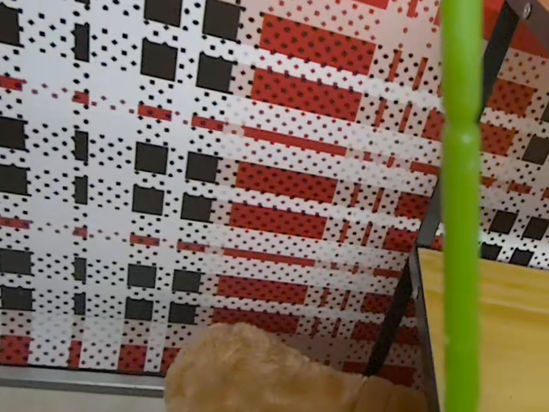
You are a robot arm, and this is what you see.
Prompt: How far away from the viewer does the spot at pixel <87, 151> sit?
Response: 404 mm.

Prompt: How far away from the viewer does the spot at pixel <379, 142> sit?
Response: 378 mm.

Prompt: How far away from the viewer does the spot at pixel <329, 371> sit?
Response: 346 mm.

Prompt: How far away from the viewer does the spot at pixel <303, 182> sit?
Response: 405 mm.

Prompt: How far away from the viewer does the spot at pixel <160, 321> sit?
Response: 496 mm.

